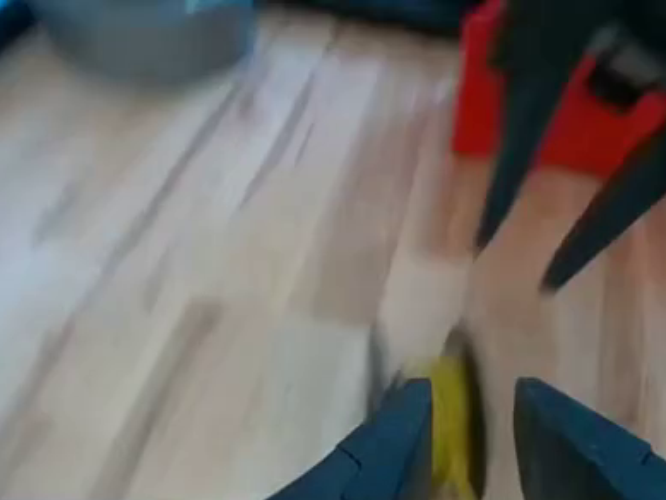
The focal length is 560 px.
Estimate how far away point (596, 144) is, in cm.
33.9
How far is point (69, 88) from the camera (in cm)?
33.4
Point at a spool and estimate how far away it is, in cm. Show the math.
Location: (139, 41)
Edge pixels: (53, 42), (252, 42)
Size in pixels = 252 - 53 = 199 px
True size: about 12.8 cm
Depth = focal length * true size / size in pixels = 560 * 12.8 / 199 = 36.0 cm
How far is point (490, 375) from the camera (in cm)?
24.9
